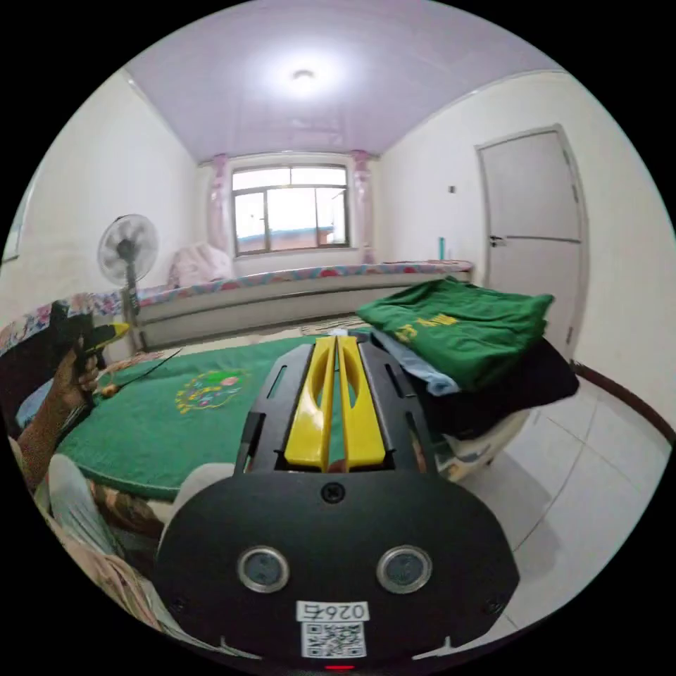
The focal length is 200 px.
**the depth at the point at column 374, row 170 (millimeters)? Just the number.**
3195

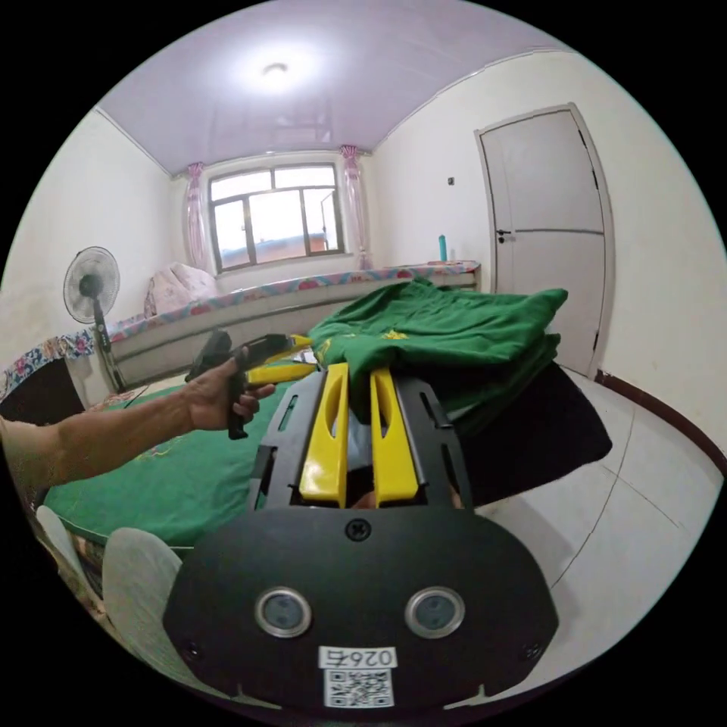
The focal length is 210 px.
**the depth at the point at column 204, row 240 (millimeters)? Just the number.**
2476

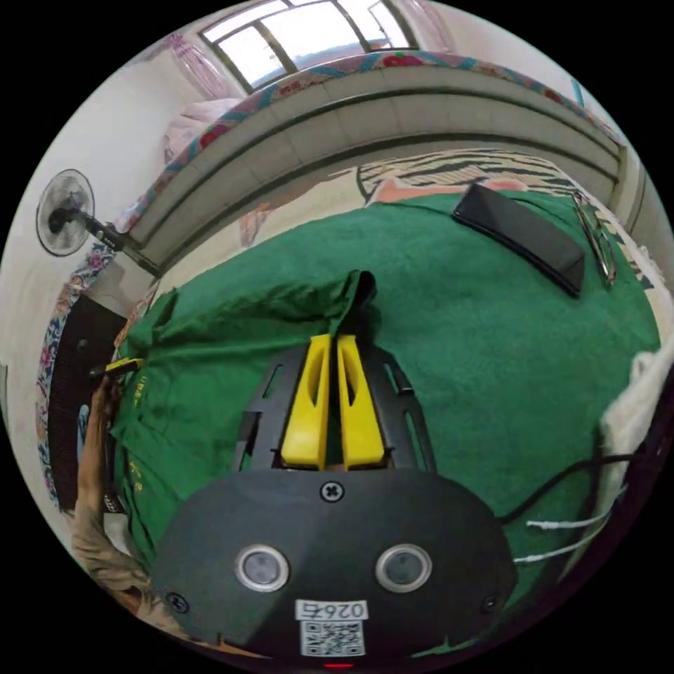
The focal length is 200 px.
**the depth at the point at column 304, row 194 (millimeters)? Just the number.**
381

